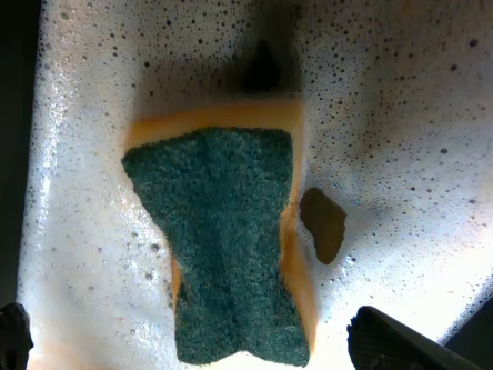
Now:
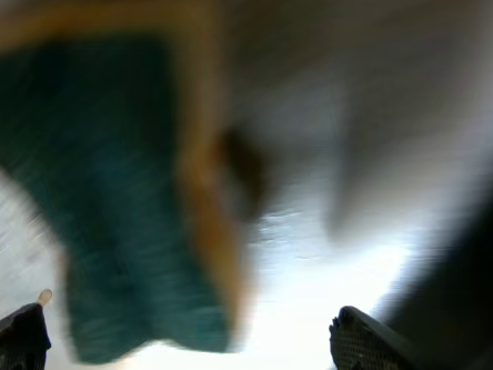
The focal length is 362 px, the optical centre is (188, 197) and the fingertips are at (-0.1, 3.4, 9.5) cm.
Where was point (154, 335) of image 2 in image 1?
[246, 345]
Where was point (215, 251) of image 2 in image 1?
[296, 282]
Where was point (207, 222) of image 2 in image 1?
[291, 259]
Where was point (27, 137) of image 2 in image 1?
[178, 195]
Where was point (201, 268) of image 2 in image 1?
[287, 294]
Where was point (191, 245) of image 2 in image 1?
[281, 274]
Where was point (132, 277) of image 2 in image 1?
[233, 296]
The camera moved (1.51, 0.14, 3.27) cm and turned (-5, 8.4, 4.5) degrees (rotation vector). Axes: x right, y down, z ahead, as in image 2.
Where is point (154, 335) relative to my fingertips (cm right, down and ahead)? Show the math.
Same point in image 1: (246, 345)
Lens distortion: small
With the camera's turn undone = (246, 345) rotated by (5, -8.4, -4.5) degrees = (201, 305)
Disparity in x = 201 - 154 = 47 px
Pixels from centre = 201 - 188 = 13 px
Depth = (focal length × move right - pixels from centre × move ahead) / disparity = (362 × 1.51 - 13 × 3.27) / 47 = (546.62 - 42.51) / 47 = 504.11 / 47 = 10.7 cm
Right of the camera = (x - centre x) × depth / focal length = (154 - 188) × 10.7 / 362 = -1.0 cm
Down from the camera = (y - centre y) × depth / focal length = (335 - 197) × 10.7 / 362 = 4.1 cm
Offset = (right, down, depth) - fingertips = (-1.0, 4.1, 10.7) - (-0.1, 3.4, 9.5) = (-0.9, 0.7, 1.2) cm
Is that point where the fingertips would close? maybe
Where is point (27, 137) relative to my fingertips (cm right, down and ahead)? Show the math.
Same point in image 1: (178, 195)
Lens distortion: small
With the camera's turn undone = (178, 195) rotated by (5, -8.4, -4.5) degrees = (123, 166)
Disparity in x = 123 - 27 = 96 px
Pixels from centre = 123 - 188 = -65 px
Depth = (focal length × move right - pixels from centre × move ahead) / disparity = (362 × 1.51 - (-65) × 3.27) / 96 = (546.62 - (-212.55)) / 96 = 759.17 / 96 = 7.9 cm
Right of the camera = (x - centre x) × depth / focal length = (27 - 188) × 7.9 / 362 = -3.5 cm
Down from the camera = (y - centre y) × depth / focal length = (137 - 197) × 7.9 / 362 = -1.3 cm
Offset = (right, down, depth) - fingertips = (-3.5, -1.3, 7.9) - (-0.1, 3.4, 9.5) = (-3.4, -4.7, -1.6) cm
Is that point where the fingertips would close? no
